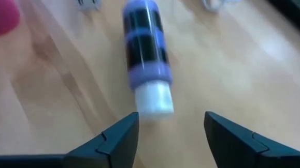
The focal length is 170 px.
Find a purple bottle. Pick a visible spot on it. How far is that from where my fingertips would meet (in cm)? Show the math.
Where the fingertips would meet: pixel (175, 120), depth: about 10.9 cm
Purple bottle: pixel (144, 57), depth: about 11.9 cm
Forward = object depth - fingertip depth = 11.9 - 10.9 = 1.0 cm
Right of the fingertips: about -2.1 cm
Down from the fingertips: about -4.3 cm
Total distance = sqrt(forward^2 + right^2 + down^2) = sqrt(1.0^2 + (-2.1)^2 + (-4.3)^2) = 4.9 cm
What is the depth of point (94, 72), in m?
0.146
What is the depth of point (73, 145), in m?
0.124
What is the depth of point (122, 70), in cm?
14.9
